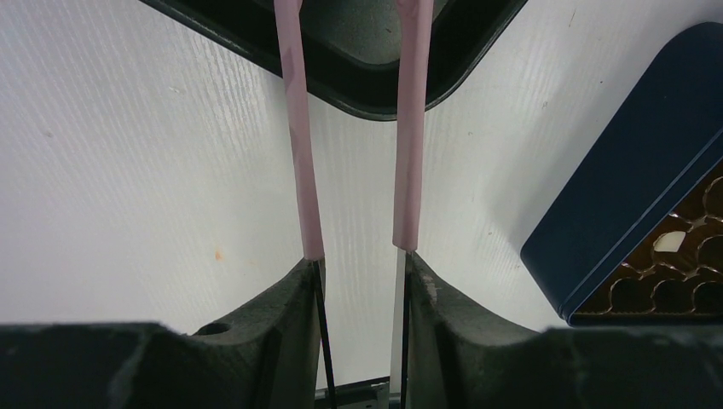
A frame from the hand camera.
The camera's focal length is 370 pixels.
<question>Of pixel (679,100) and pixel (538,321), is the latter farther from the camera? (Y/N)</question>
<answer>Y</answer>
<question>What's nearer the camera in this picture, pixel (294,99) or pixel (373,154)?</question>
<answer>pixel (294,99)</answer>
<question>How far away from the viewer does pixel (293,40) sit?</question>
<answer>0.112 m</answer>
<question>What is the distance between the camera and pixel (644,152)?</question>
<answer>0.195 m</answer>
